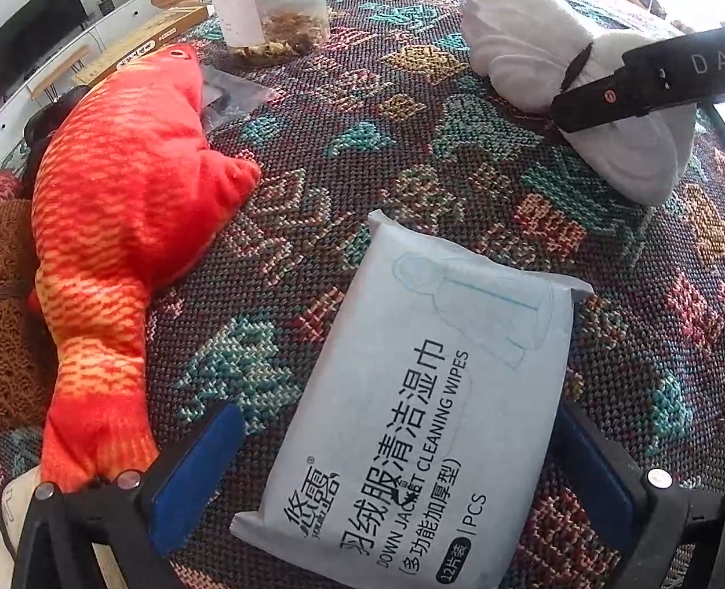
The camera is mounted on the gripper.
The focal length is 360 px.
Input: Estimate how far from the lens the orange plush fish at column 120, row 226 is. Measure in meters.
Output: Close to 0.11 meters.
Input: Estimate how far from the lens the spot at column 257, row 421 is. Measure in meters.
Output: Close to 0.11 meters.
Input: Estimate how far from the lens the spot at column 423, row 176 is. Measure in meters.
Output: Close to 0.15 meters.
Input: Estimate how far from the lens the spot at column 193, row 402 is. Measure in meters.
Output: Close to 0.12 meters.
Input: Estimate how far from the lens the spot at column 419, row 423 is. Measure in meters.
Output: Close to 0.09 meters.
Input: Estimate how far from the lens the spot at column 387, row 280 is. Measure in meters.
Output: Close to 0.11 meters.
